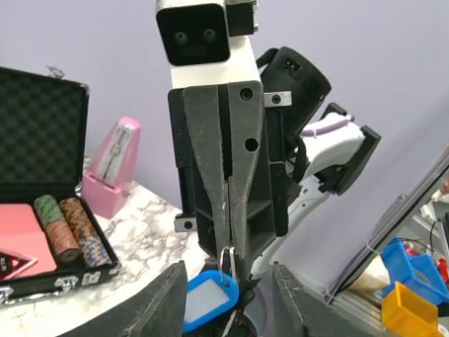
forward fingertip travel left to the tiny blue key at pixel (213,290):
1.2 cm
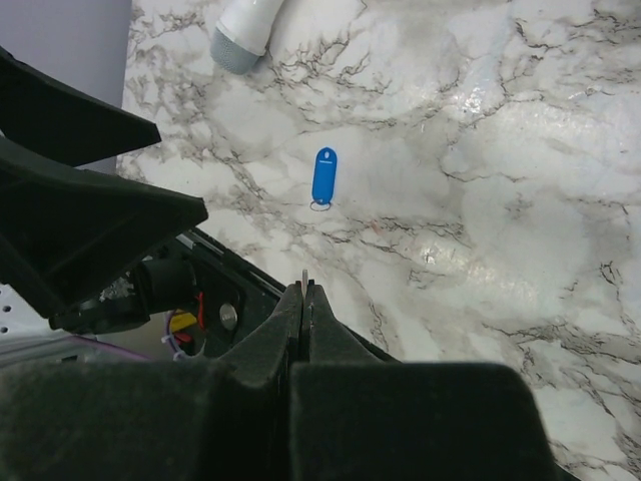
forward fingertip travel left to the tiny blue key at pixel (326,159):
19.3 cm
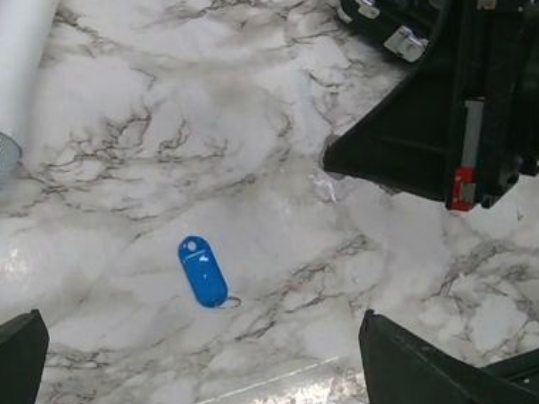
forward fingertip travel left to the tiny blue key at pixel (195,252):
15.8 cm
